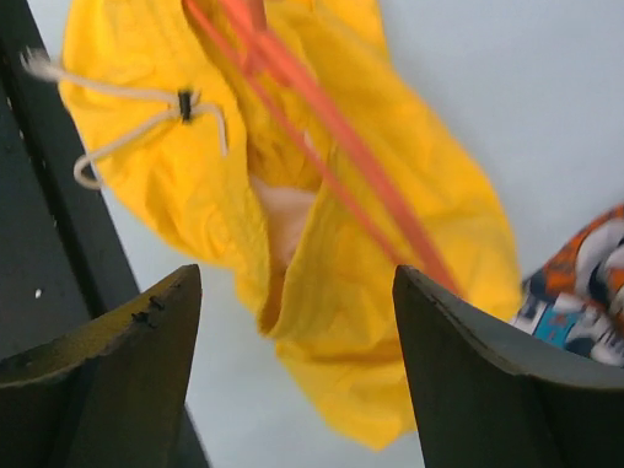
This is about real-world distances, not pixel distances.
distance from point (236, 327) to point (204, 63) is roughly 211 mm
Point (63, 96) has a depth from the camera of 360 mm.
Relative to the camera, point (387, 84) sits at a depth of 394 mm.
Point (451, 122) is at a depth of 439 mm.
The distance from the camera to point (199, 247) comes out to 375 mm.
